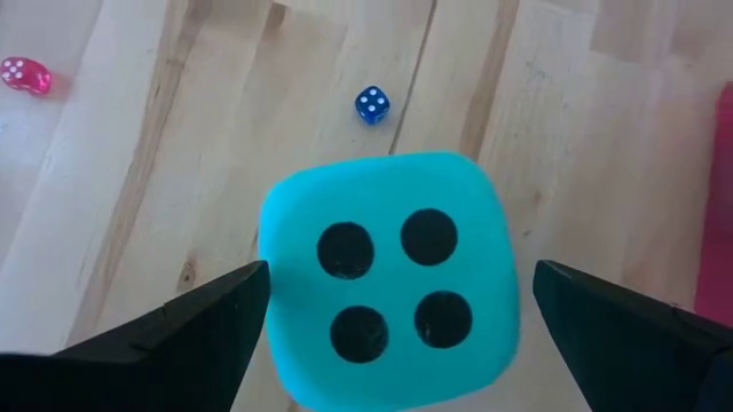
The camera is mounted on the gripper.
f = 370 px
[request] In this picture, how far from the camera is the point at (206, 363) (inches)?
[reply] 2.9 in
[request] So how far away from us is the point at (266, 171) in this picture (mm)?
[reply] 193 mm
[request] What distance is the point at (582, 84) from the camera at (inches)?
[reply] 7.9 in
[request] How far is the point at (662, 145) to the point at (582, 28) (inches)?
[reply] 3.1 in
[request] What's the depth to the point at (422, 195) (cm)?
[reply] 11.6 cm
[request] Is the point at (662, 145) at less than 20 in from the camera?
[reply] yes
